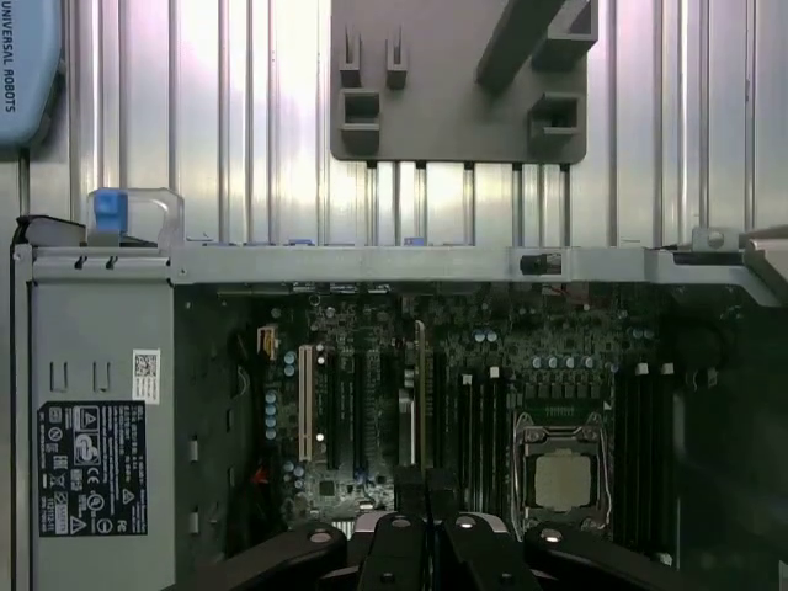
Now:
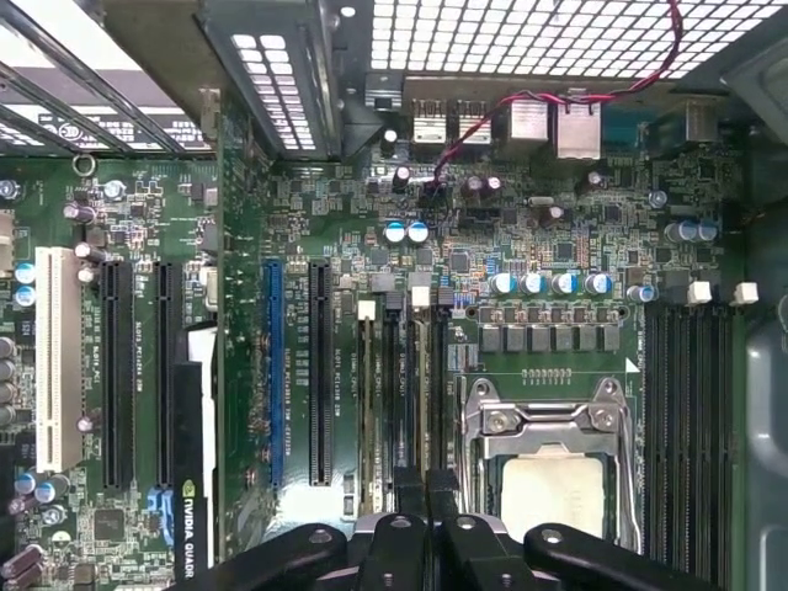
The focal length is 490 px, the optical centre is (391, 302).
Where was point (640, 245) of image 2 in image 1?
[612, 339]
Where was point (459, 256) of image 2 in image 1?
[513, 346]
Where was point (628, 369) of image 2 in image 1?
[605, 408]
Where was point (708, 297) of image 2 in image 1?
[646, 371]
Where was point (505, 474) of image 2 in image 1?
[537, 464]
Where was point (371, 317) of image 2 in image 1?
[469, 383]
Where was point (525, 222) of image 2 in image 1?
[548, 327]
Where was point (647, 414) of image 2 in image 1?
[615, 432]
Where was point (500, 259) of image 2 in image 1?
[535, 348]
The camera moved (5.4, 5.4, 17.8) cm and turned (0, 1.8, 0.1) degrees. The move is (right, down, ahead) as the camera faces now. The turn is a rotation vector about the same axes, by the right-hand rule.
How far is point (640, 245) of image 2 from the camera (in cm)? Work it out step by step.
Match in image 1: (612, 339)
Lens distortion: small
Corrected for the turn = (612, 339) rotated by (0, -1.8, -0.1) degrees = (594, 338)
Parallax in y = 338 - 245 = 93 px
Pixels from centre = 338 - 302 = 36 px
Depth = (focal length * move down - pixels from centre * move ahead) / parallax = (490 * 5.4 - 36 * 17.8) / 93 = (2646 - 640.8) / 93 = 2005.2 / 93 = 21.6 cm
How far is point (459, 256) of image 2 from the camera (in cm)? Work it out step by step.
Match in image 1: (513, 346)
Lens distortion: small
Corrected for the turn = (513, 346) rotated by (0, -1.8, -0.1) degrees = (497, 345)
Parallax in y = 345 - 256 = 89 px
Pixels from centre = 345 - 302 = 43 px
Depth = (focal length * move down - pixels from centre * move ahead) / parallax = (490 * 5.4 - 43 * 17.8) / 89 = (2646 - 765.4) / 89 = 1880.6 / 89 = 21.1 cm
